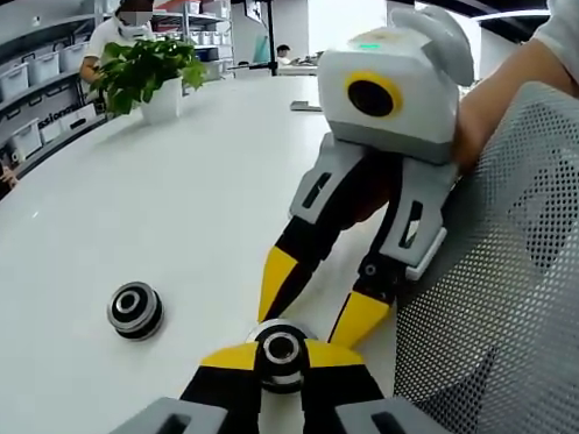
<question>Say the depth of pixel (499, 207). (in cm)</question>
<answer>Around 12.1 cm</answer>
<question>Say the depth of pixel (408, 289). (in cm)</question>
<answer>Around 18.4 cm</answer>
<question>Say the depth of pixel (136, 393). (in cm)</question>
<answer>Around 10.4 cm</answer>
<question>Say the depth of pixel (482, 242). (in cm)</question>
<answer>Around 13.1 cm</answer>
<question>Say the depth of pixel (159, 354). (in cm)</question>
<answer>Around 13.0 cm</answer>
